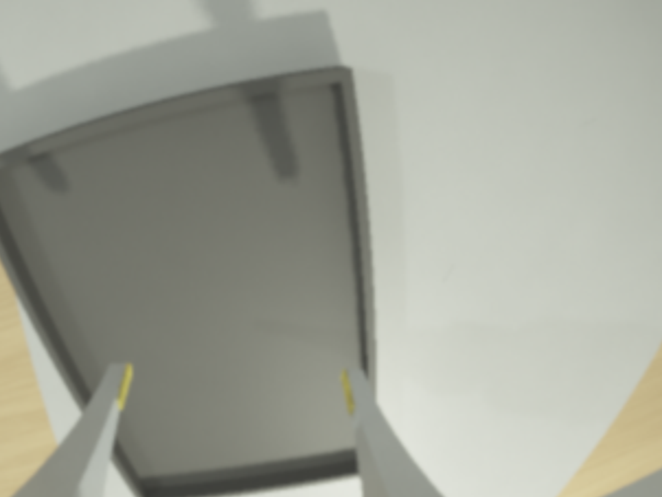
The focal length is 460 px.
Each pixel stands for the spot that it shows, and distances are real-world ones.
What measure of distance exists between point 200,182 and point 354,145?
1.86 inches

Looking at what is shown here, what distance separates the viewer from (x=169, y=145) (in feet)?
0.429

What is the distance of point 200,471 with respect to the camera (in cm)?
19.6

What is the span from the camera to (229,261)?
151mm

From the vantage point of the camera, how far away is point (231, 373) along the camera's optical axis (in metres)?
0.172

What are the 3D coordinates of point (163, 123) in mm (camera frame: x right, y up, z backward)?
(-47, 38, -127)

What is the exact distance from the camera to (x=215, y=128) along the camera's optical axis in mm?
131

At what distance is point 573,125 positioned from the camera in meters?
0.155

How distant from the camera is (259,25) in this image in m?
0.124

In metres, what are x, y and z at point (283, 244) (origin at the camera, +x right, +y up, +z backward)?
(-0.015, 0.001, -0.152)

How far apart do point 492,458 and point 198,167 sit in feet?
0.715

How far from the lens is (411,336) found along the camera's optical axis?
0.183 meters

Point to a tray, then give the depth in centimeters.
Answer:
[202, 276], 15.2 centimeters
